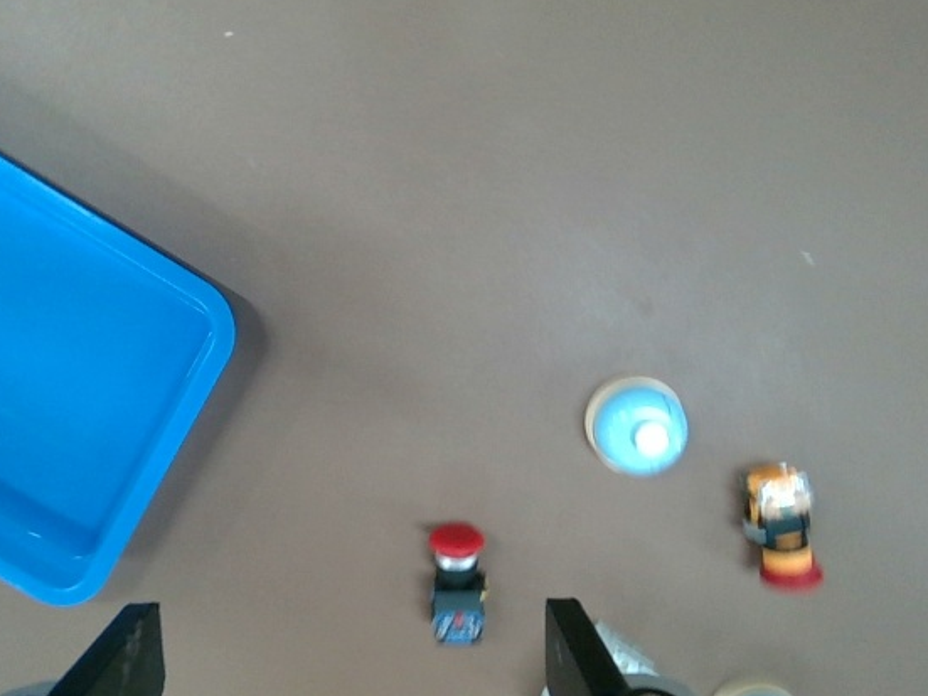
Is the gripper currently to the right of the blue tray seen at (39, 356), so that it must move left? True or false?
True
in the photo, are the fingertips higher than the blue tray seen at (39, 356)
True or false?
False
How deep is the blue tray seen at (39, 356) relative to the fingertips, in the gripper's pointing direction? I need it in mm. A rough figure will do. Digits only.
305
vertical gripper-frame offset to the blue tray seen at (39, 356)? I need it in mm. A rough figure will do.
up: 38
